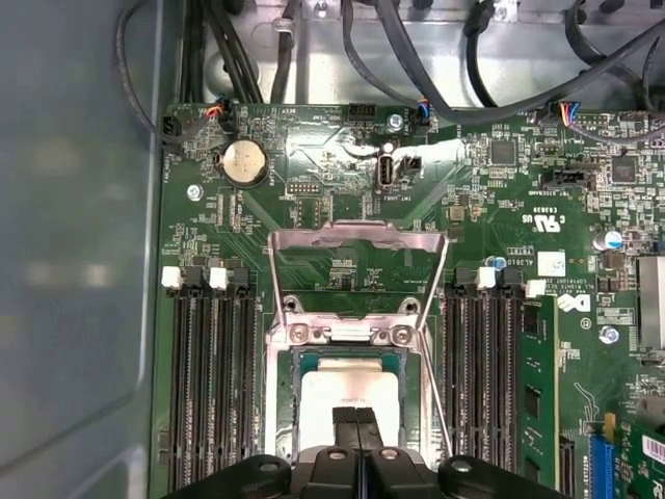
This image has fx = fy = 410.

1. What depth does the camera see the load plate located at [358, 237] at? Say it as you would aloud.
nineteen centimetres
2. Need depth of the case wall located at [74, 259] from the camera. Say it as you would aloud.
thirteen centimetres
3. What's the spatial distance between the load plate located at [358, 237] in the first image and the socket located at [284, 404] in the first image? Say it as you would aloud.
eight centimetres
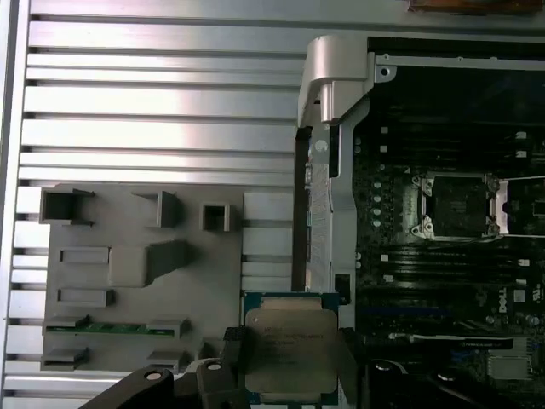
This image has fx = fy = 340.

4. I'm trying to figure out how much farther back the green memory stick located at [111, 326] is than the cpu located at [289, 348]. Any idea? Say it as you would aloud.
twenty-one centimetres
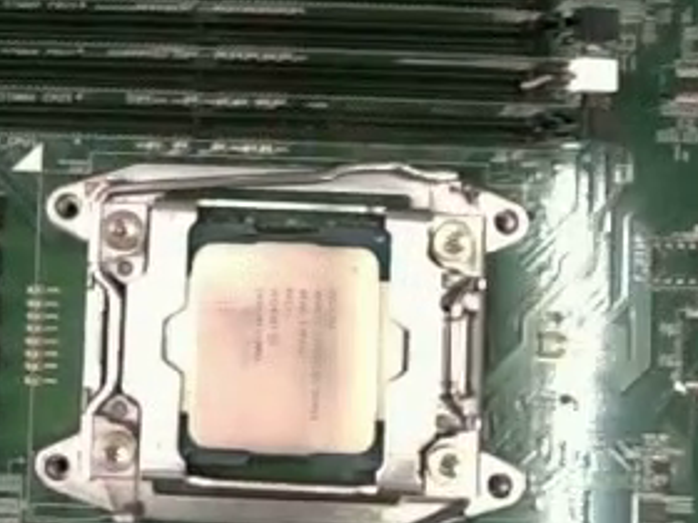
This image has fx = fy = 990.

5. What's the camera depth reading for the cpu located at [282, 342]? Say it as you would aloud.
twenty-one centimetres
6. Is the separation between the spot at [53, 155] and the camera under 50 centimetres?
yep
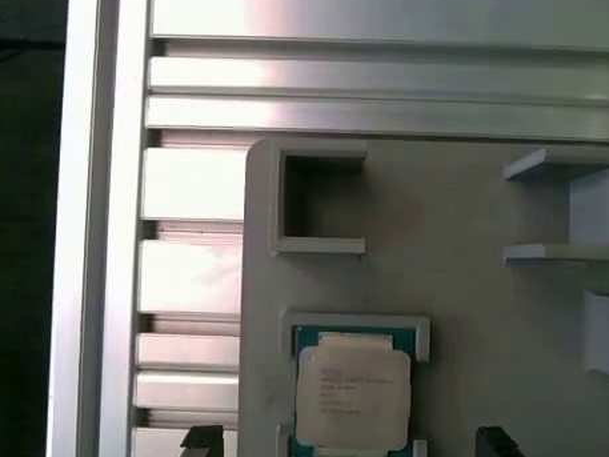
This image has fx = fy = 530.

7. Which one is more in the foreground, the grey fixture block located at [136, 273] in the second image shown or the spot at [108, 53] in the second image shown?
the grey fixture block located at [136, 273] in the second image shown
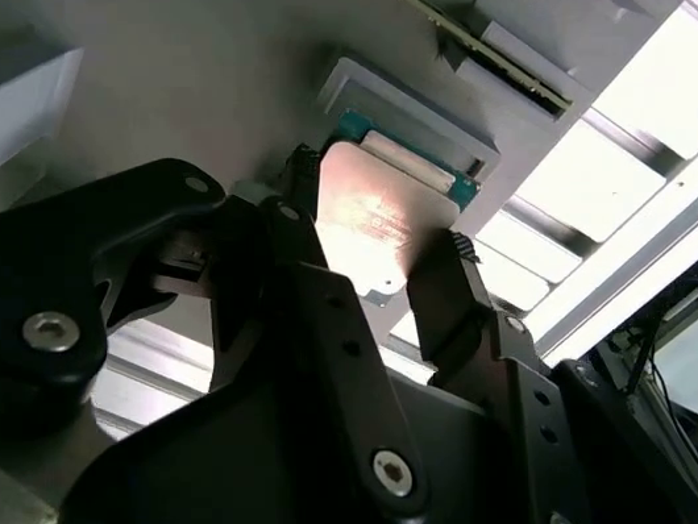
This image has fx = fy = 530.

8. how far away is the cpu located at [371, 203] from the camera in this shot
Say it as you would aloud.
fourteen centimetres
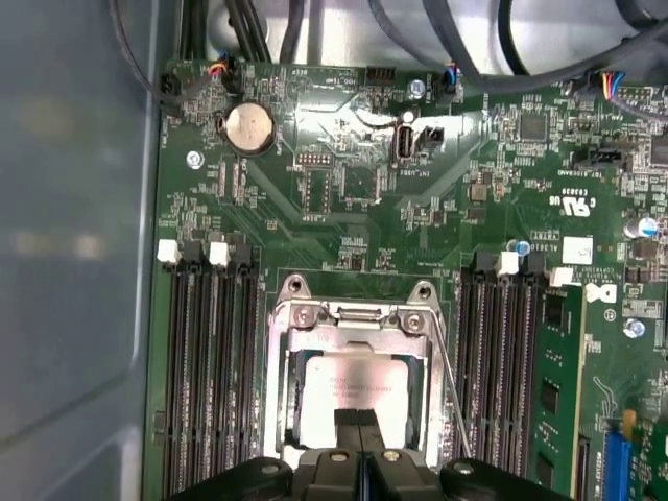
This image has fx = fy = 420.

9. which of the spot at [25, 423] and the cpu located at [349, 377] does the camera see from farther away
the cpu located at [349, 377]
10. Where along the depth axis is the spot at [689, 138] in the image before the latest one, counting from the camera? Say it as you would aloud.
seventeen centimetres
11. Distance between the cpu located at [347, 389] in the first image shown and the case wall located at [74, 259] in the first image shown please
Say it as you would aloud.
twelve centimetres
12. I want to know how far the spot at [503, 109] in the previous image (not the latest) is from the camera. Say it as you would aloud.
sixteen centimetres
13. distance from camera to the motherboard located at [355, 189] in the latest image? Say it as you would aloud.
eighteen centimetres
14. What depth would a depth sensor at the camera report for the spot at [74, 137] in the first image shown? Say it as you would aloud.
thirteen centimetres
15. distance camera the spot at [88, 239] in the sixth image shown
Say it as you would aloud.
fourteen centimetres
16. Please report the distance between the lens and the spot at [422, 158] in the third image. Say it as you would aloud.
twenty-two centimetres
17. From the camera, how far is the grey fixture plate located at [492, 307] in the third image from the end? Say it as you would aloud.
twenty-two centimetres
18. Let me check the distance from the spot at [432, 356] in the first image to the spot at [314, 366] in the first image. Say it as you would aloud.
five centimetres
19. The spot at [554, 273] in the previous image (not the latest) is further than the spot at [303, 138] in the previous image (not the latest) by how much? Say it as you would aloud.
four centimetres
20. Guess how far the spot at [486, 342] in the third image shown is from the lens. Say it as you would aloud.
twenty-two centimetres
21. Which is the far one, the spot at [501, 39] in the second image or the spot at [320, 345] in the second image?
the spot at [501, 39] in the second image
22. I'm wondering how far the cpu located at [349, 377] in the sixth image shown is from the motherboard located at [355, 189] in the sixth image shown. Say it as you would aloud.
eight centimetres
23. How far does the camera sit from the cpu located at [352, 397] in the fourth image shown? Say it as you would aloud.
twenty centimetres
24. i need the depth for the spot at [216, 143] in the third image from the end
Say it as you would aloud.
twenty-three centimetres
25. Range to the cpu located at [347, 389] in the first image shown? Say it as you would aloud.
eighteen centimetres
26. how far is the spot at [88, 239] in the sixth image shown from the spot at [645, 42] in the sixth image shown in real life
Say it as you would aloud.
twenty-two centimetres
